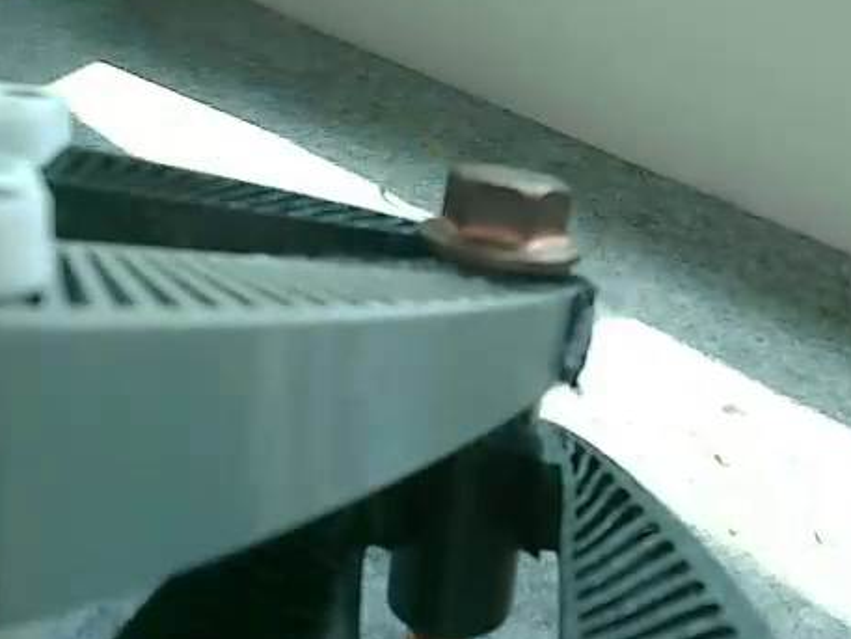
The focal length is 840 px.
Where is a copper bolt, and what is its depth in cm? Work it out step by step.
Position in the image: (507, 218)
Edge pixels: (443, 212), (569, 227)
Apparent span = sqrt((569 - 443)^2 + (227 - 212)^2) = 127 px
True span: about 1.6 cm
Distance = focal length * true span / apparent span = 840 * 1.6 / 127 = 10.6 cm
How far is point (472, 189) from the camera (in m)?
0.104
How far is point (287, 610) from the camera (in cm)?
8.3
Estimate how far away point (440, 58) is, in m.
0.584
